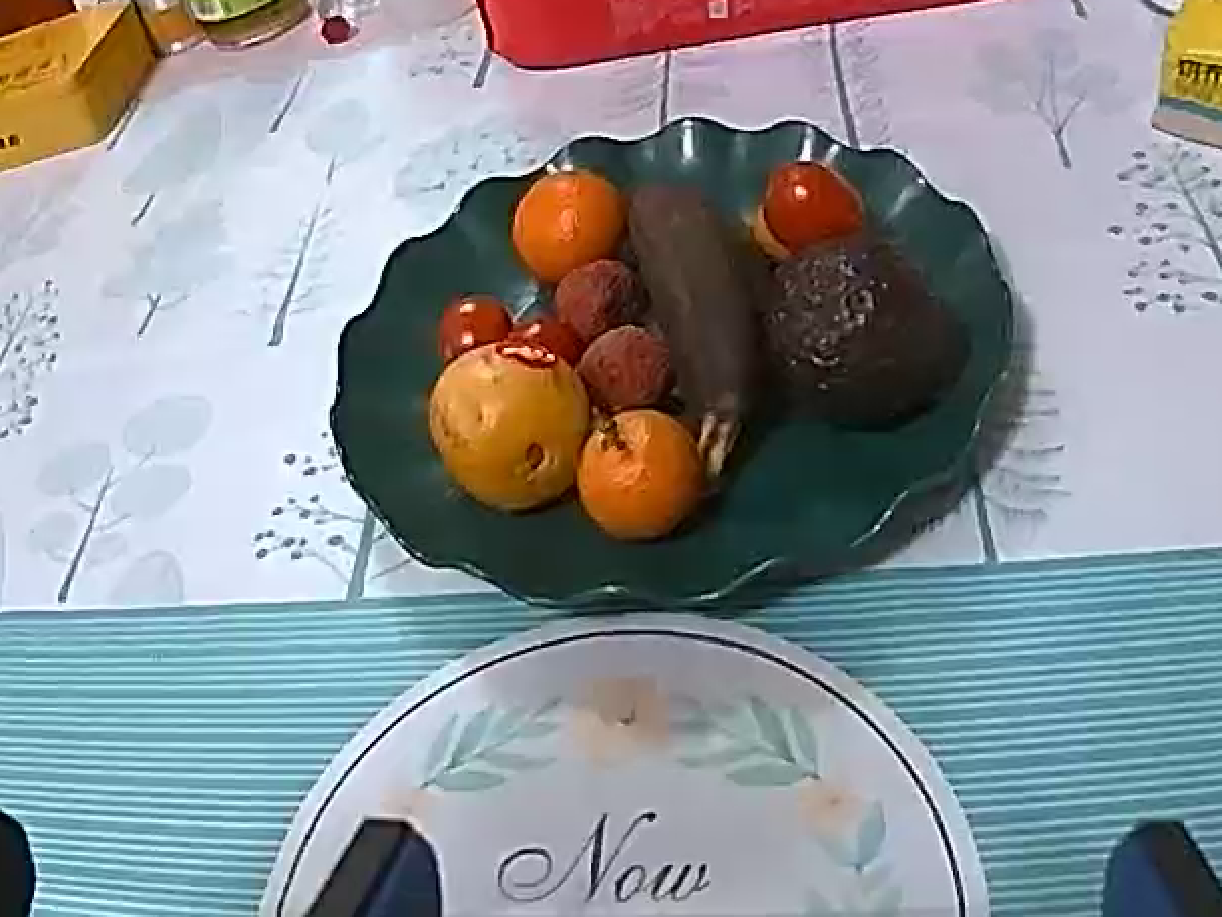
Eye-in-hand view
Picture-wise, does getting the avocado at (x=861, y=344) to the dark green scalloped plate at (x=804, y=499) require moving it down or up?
down
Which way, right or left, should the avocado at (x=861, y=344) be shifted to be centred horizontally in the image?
left
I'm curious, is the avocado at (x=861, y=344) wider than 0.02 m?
yes
